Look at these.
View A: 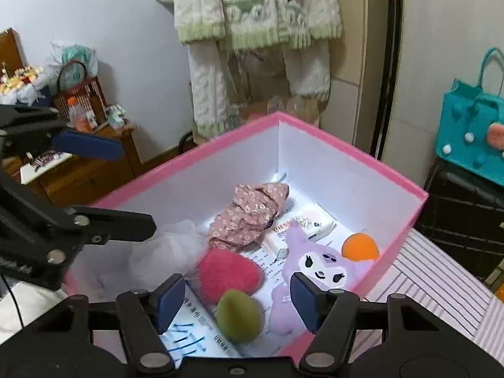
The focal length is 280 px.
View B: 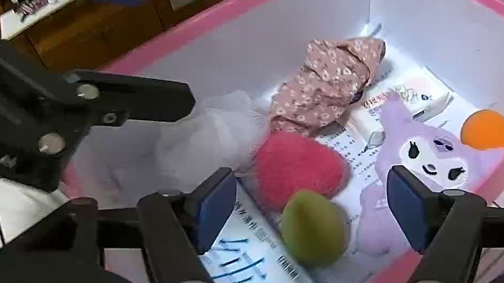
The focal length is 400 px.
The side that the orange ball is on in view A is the right.
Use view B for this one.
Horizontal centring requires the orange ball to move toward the left.
